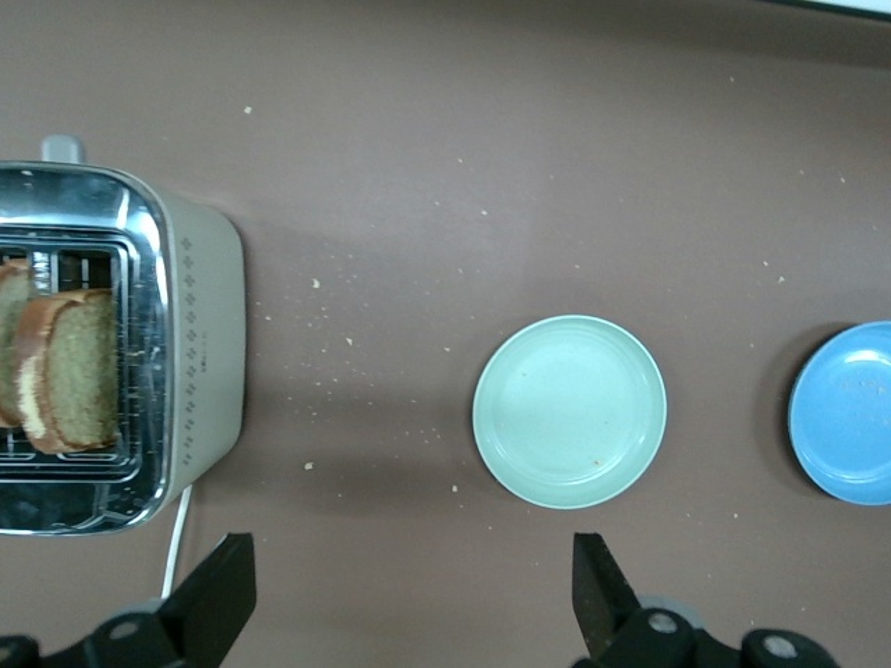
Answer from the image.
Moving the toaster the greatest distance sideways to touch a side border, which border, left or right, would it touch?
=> Right.
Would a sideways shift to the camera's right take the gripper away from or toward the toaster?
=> Away from.
